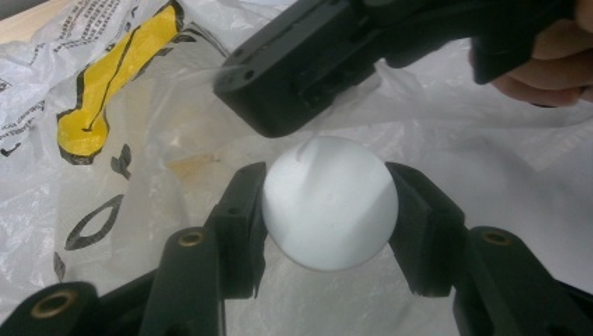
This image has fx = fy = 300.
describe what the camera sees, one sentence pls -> A white ball sits between two black gripper jaws over a crumpled translucent plastic bag with yellow and black printing, while a hand holds a black device at the upper right.
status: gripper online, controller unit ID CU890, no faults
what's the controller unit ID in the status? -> CU890
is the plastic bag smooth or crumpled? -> crumpled
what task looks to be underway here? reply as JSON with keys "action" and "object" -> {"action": "gripping", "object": "white ball"}
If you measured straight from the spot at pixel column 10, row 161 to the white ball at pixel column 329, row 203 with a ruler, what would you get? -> 23.4 centimetres
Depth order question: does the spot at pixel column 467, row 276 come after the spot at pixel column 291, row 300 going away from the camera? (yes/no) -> no
